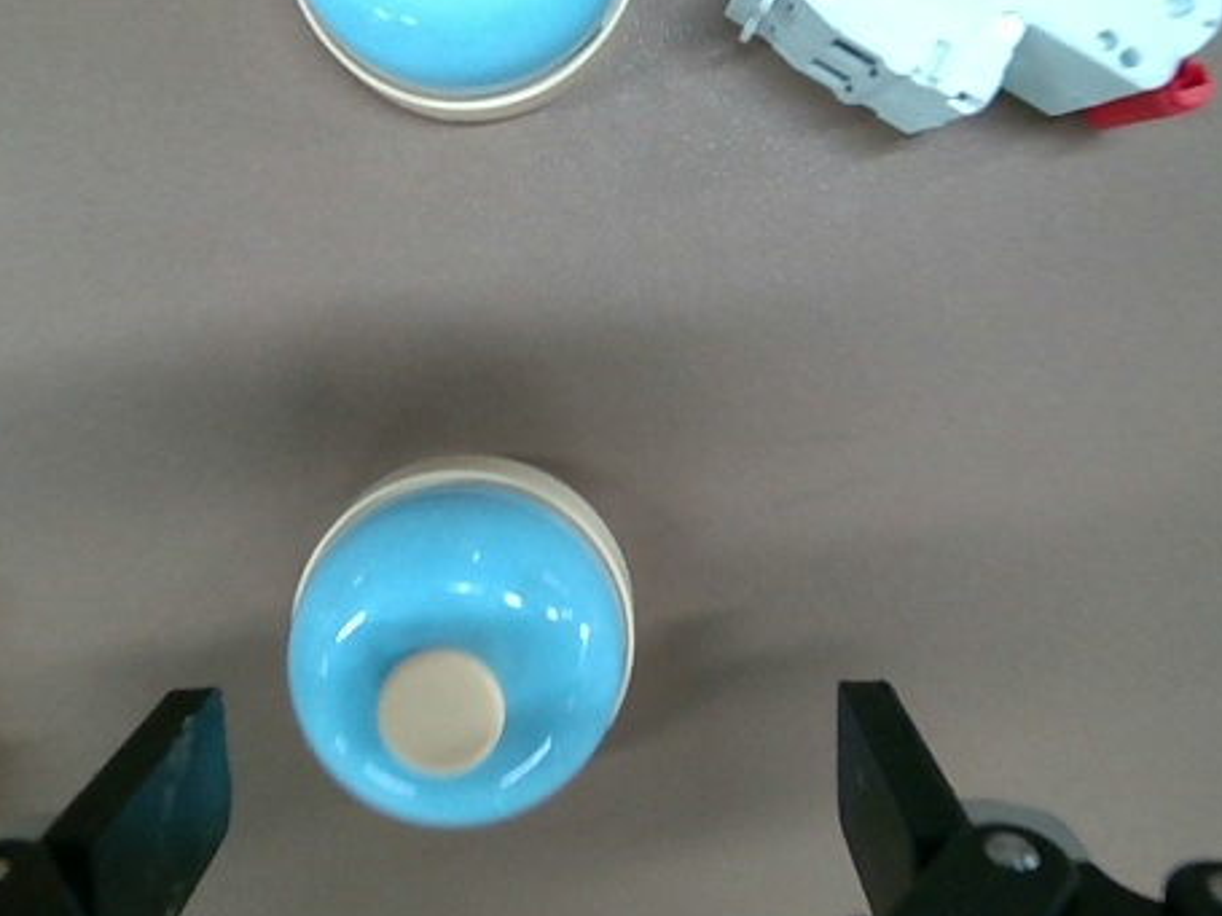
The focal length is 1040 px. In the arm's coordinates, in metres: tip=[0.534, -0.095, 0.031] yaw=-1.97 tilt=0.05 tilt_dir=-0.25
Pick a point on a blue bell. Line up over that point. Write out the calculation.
Blue bell: at (463, 640)
Going straight down, the gripper lands at: (532, 695)
Gap right in the picture ≈ -0.011 m
Gap up in the picture ≈ 0.010 m
Picture right, in the arm's axes = (cos(yaw), sin(yaw)) = (cos(-1.97), sin(-1.97)) = (-0.389, -0.921)
Picture up, in the arm's axes = (-sin(yaw), cos(yaw)) = (0.921, -0.389)
Move = gap right × picture right + gap up × picture up = -0.011 × (-0.389, -0.921) + 0.010 × (0.921, -0.389) = (0.013, 0.006) m
New position = tip + move = (0.534, -0.095) + (0.013, 0.006) = (0.547, -0.089) m
Length of the move = √(0.013² + 0.006²) = 0.014 m
Already lined up (within 0.02 m)? 0.014 < 0.02, so yes
